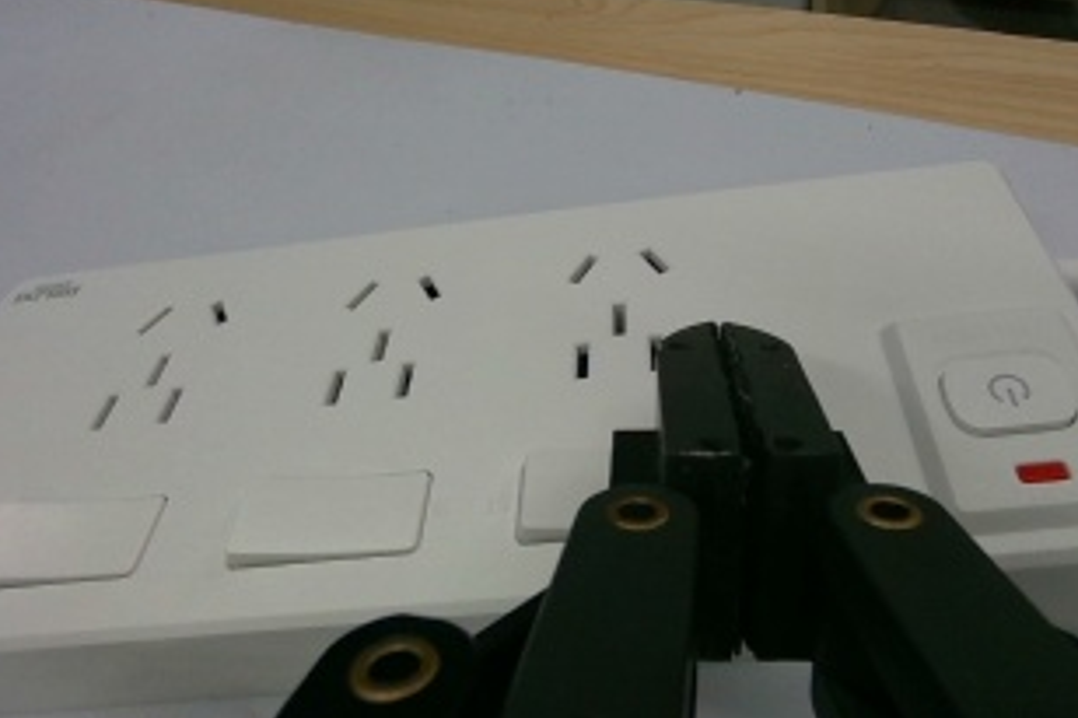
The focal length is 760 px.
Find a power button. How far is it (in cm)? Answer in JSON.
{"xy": [1006, 390], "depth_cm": 11.1}
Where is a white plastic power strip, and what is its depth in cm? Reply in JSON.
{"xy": [260, 446], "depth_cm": 12.6}
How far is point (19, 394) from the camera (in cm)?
14.3
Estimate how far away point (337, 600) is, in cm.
10.5
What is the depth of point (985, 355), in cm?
11.6
